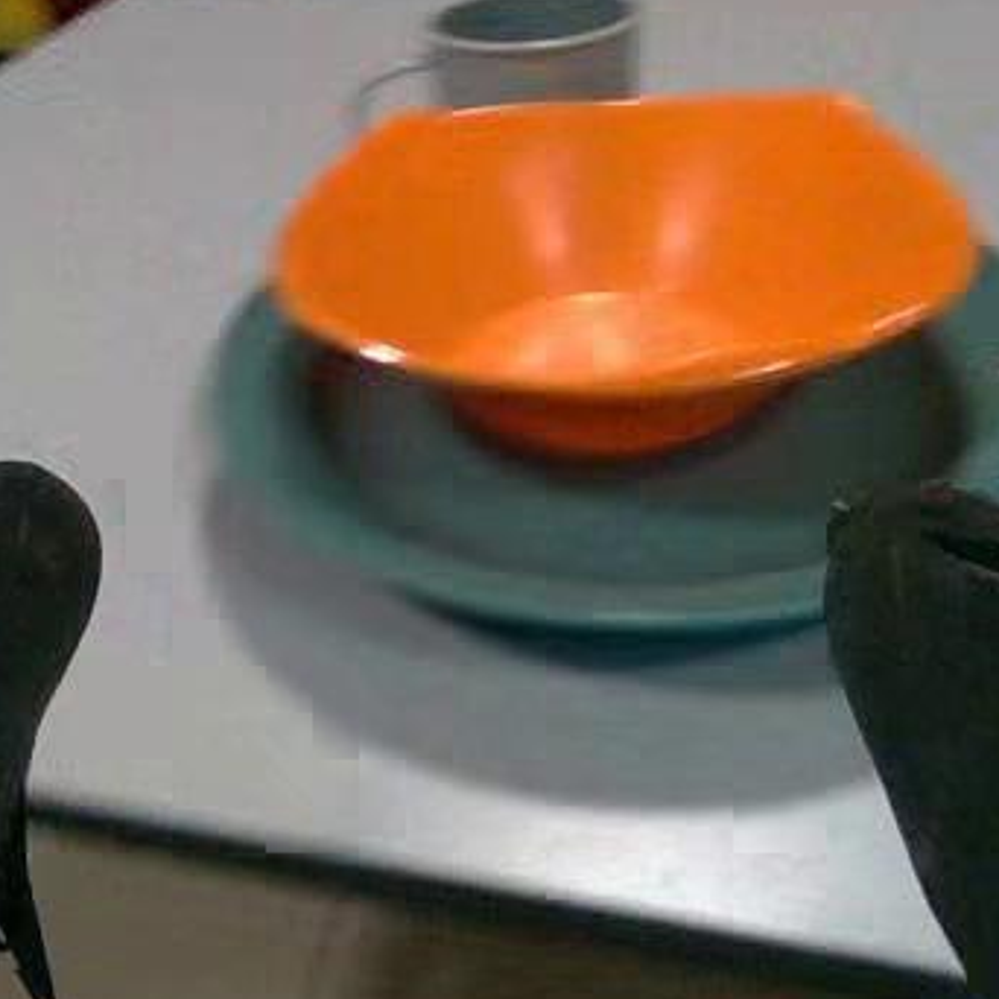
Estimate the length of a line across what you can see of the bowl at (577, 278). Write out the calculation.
True size ≈ 16.9 cm
Edge pixels: (276, 291), (976, 263)
Size in pixels = √((976 - 276)² + (291 - 263)²) = 701 px
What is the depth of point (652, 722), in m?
0.260
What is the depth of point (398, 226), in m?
0.372
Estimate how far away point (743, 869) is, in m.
0.228
